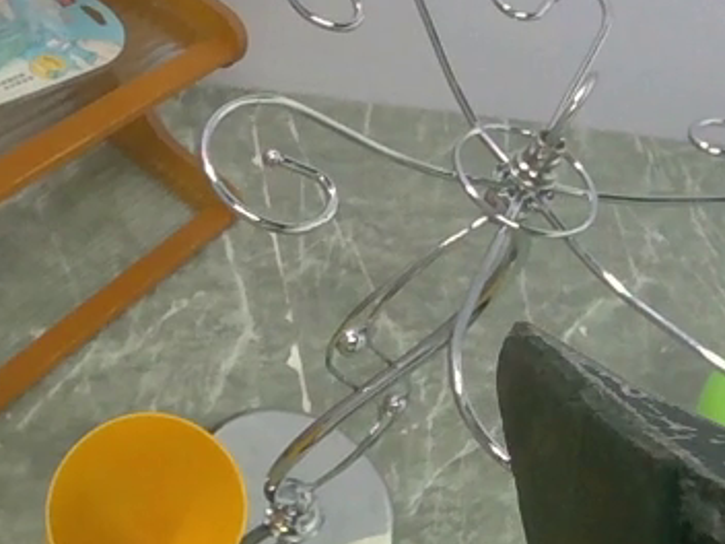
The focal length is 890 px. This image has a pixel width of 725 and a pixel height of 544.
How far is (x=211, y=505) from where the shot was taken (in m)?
0.41

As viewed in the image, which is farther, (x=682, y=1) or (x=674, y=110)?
(x=674, y=110)

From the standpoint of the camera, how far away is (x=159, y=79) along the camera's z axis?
1.744 feet

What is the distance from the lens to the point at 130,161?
692mm

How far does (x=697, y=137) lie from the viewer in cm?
98.3

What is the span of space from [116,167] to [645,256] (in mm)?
491

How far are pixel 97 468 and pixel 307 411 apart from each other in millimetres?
241

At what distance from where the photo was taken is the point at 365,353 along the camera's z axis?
66.7 cm

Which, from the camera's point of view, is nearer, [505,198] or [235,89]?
[505,198]

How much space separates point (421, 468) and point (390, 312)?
0.13m

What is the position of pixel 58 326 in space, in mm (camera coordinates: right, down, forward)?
(-197, 35, 563)

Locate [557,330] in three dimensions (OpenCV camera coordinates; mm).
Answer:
(158, 47, 752)

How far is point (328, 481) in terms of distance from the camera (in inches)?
22.46

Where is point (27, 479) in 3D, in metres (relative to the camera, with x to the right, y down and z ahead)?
(-0.199, 0.123, 0.517)

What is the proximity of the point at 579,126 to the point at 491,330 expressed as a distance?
320 mm

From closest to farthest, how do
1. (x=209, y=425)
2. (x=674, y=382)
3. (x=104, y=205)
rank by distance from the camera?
1. (x=209, y=425)
2. (x=104, y=205)
3. (x=674, y=382)

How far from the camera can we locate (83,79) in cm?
51.9

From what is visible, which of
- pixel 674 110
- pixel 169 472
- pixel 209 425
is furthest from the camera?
pixel 674 110

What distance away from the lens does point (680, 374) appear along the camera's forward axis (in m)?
0.78

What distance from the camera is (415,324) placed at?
70.0 centimetres

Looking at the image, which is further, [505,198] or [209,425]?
[209,425]

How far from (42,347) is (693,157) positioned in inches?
28.67

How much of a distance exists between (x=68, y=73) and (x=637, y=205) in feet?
1.94
